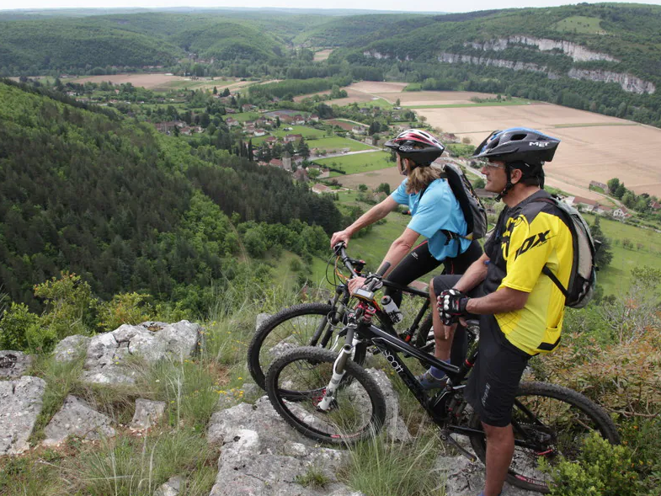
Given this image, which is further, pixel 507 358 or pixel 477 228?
pixel 477 228

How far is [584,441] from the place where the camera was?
3.03 m

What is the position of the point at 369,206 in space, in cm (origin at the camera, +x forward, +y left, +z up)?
(5645, -466, 499)

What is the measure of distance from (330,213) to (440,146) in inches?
2025

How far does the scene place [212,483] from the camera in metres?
3.11

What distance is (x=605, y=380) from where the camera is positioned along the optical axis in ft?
12.4

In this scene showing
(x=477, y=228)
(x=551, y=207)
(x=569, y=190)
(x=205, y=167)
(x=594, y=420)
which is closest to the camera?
(x=551, y=207)

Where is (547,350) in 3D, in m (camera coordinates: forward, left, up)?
(2.63, -1.22, -0.58)

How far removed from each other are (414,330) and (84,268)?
149ft

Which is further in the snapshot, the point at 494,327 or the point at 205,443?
the point at 205,443

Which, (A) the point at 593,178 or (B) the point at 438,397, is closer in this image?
(B) the point at 438,397

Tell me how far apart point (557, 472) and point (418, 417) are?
1283 mm

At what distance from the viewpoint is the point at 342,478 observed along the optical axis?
3.25 metres

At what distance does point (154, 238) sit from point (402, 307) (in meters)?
46.7

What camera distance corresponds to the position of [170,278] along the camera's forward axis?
1638 inches

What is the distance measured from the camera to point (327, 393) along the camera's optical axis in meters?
3.52

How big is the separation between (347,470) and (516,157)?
2.42 metres

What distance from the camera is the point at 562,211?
2.53 m

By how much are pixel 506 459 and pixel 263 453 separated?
1689mm

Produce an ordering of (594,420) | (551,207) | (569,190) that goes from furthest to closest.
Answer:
(569,190) → (594,420) → (551,207)

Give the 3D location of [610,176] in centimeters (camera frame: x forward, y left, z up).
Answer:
(6220, -3666, 934)

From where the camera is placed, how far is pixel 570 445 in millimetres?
3400

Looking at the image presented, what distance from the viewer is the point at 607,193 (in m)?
57.9
